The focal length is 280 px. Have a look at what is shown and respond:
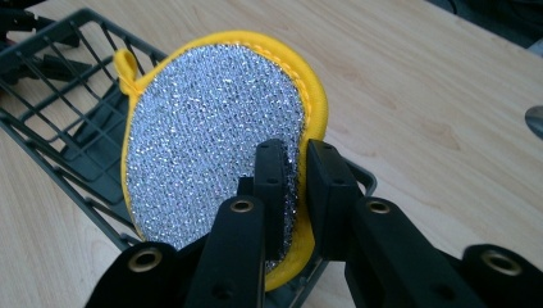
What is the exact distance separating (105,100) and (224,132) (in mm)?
172

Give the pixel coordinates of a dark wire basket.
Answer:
[58, 90]

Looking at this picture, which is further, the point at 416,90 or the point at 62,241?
the point at 416,90

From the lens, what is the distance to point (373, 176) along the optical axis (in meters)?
0.12

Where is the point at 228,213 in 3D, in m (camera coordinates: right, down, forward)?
(-0.010, 0.015, 0.069)

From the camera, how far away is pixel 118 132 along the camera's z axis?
23.4 cm

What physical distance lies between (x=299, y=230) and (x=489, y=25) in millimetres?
1686

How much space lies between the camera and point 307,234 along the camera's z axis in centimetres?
9.9

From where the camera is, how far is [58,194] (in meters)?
0.23

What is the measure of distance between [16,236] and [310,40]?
1.102ft

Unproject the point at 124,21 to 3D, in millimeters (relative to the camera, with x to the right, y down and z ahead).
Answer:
(-190, -174, 359)

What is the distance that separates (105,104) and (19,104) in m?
0.14

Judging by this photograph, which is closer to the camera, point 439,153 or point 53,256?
point 53,256

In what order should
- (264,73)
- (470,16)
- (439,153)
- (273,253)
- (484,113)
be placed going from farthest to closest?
(470,16)
(484,113)
(439,153)
(264,73)
(273,253)

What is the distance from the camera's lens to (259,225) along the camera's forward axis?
0.07 metres

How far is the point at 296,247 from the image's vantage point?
99mm

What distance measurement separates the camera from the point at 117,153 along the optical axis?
9.07 inches

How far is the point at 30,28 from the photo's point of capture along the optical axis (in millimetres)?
297
